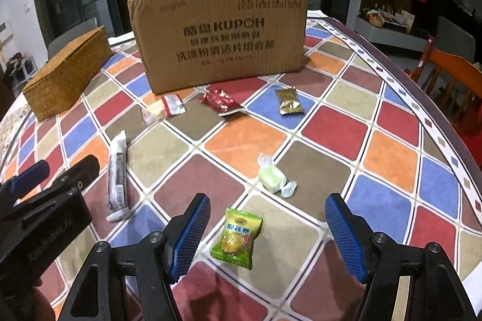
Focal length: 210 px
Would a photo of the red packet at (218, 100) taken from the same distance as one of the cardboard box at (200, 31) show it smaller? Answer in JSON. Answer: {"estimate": "yes"}
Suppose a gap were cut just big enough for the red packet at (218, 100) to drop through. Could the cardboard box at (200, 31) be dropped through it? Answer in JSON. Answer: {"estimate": "no"}
